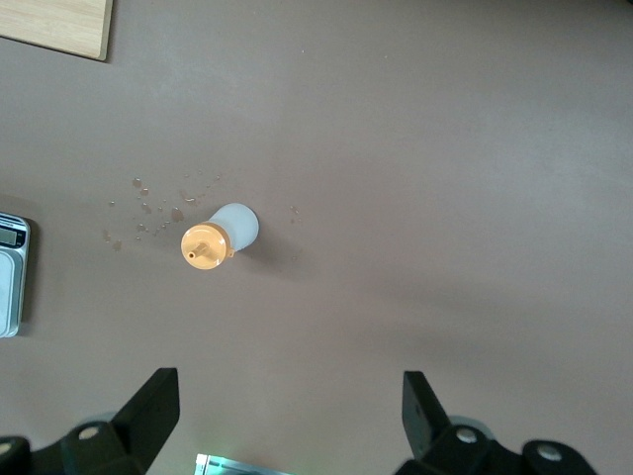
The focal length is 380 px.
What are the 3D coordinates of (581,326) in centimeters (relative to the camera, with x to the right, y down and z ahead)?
(42.4, 14.0, 61.3)

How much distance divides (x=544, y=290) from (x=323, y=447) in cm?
45.6

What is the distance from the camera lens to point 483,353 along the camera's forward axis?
62.6 centimetres

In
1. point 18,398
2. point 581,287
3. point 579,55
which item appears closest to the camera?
point 579,55

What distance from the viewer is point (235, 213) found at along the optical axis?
54.3cm

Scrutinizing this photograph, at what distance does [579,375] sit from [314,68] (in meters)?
0.649

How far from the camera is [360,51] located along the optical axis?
1.788ft

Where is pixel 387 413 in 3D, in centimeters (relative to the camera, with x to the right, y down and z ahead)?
(11.7, 29.8, 65.2)

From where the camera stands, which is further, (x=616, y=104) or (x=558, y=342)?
(x=558, y=342)

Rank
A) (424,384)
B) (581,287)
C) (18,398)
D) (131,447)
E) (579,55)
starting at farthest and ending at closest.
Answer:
1. (18,398)
2. (581,287)
3. (579,55)
4. (424,384)
5. (131,447)

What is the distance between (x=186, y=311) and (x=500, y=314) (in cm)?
51.1

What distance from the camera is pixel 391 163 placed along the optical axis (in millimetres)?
574

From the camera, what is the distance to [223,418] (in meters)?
0.664

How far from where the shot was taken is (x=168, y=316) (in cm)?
63.1

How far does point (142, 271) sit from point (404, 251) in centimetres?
42.0

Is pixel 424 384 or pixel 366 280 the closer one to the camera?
pixel 424 384

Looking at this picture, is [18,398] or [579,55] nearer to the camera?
[579,55]

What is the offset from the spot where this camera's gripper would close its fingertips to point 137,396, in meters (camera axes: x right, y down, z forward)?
(-0.049, -0.008, -0.038)

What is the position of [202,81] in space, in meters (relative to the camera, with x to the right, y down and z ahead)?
(-0.171, -0.231, 0.559)

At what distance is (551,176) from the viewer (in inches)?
22.43

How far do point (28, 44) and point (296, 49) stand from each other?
39.2cm

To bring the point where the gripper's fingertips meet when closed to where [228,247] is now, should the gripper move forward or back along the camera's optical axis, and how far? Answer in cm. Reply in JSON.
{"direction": "forward", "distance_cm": 28.3}

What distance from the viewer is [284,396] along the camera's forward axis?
0.652 metres

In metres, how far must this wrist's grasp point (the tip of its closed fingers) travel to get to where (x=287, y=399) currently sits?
0.536

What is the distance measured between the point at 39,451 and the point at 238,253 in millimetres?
508

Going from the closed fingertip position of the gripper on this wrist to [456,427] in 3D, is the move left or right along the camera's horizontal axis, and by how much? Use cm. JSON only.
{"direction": "right", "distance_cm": 5.0}

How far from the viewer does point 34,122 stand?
57.7 cm
